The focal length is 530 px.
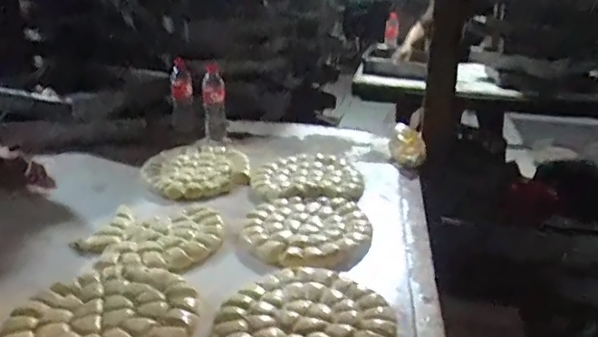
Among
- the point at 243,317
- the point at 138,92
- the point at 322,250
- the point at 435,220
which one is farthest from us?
the point at 435,220

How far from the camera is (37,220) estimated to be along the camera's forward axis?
4.179 ft

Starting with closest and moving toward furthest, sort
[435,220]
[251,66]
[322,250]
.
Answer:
[322,250] < [251,66] < [435,220]

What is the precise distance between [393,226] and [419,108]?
4.053 ft

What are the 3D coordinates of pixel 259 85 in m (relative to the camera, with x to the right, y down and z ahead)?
(-0.140, -0.295, 1.880)

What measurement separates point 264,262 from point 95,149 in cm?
74.3

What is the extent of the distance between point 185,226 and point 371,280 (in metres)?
0.397

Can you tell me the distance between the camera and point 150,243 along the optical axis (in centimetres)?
102.3

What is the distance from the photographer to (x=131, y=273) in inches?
36.37

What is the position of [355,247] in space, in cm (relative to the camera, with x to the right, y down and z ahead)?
(10.8, 15.1, 100.4)

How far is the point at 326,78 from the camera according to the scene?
106.40 inches

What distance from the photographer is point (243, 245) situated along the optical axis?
1042mm

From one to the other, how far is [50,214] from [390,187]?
2.712 feet

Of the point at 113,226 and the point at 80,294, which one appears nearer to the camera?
the point at 80,294

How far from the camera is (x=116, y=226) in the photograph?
109.0 cm

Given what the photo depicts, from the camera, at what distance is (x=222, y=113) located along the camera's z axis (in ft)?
5.250

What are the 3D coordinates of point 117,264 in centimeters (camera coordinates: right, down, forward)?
(-31.8, 16.7, 92.5)

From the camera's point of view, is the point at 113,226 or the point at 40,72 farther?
the point at 40,72

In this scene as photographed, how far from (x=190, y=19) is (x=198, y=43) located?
0.113m

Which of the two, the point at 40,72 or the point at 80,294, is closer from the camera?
the point at 80,294

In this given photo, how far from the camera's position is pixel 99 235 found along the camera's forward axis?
1050 mm

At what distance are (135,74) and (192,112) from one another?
202 mm

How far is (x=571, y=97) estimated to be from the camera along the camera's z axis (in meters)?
2.169
